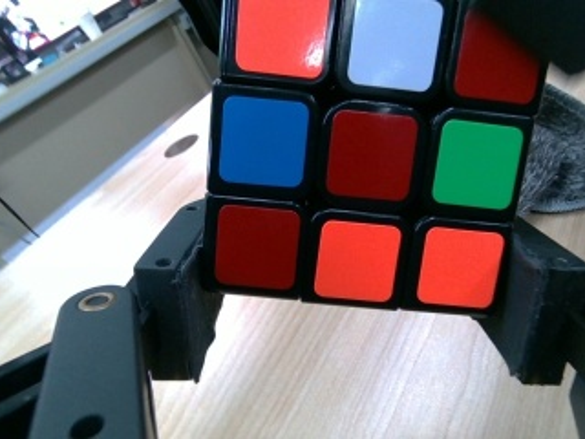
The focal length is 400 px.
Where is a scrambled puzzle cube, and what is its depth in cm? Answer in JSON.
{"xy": [379, 92], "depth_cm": 7.3}
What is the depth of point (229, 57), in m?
0.073
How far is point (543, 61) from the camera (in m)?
0.069
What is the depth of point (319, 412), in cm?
17.5
